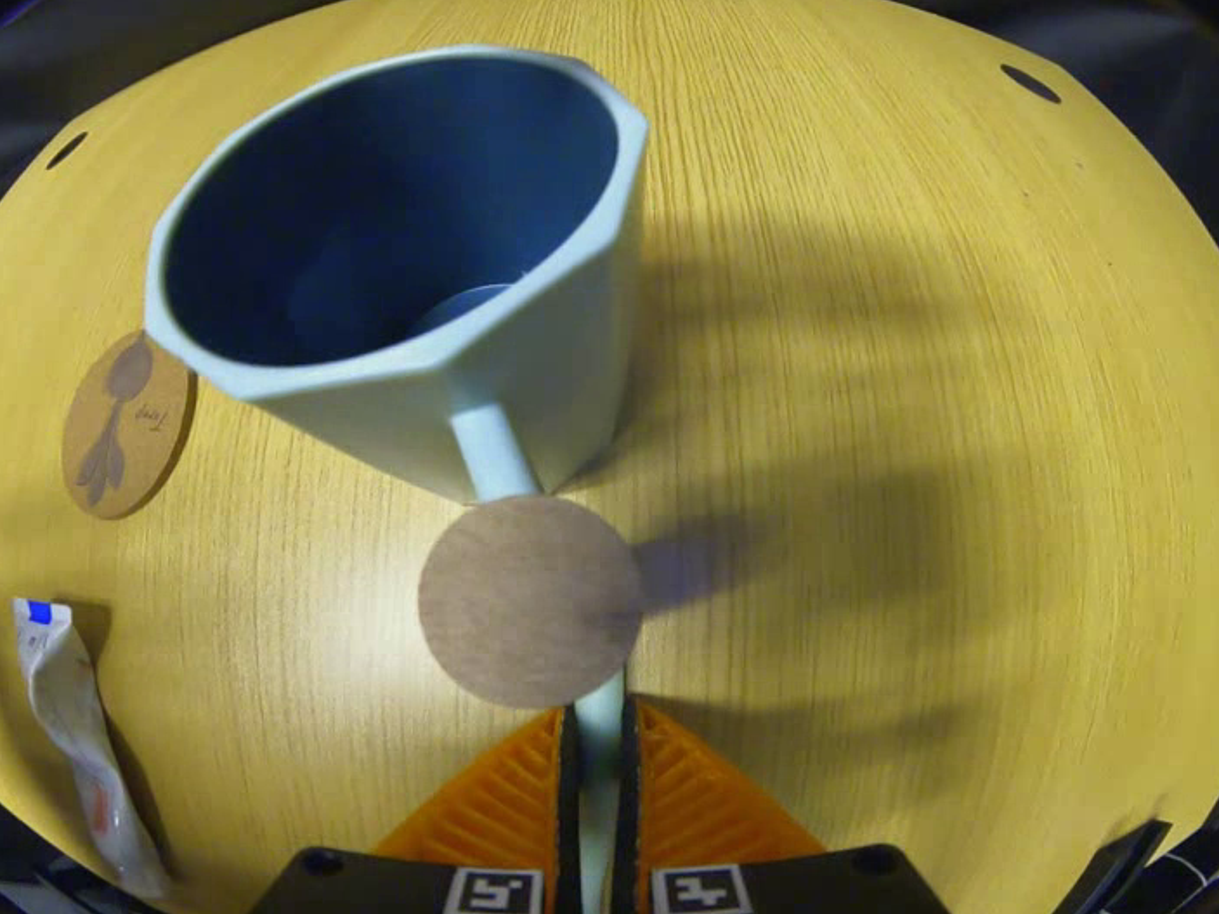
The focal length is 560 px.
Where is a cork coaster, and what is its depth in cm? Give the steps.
Position in the image: (526, 597)
Edge pixels: (418, 601), (640, 601)
Size in the image = 640 - 418 = 222 px
Actual size ~ 2.1 cm
Distance from the camera = focal length * actual size / size in the image = 560 * 2.1 / 222 = 5.3 cm
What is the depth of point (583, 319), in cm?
7.1
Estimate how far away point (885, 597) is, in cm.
14.4
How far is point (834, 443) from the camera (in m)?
0.15
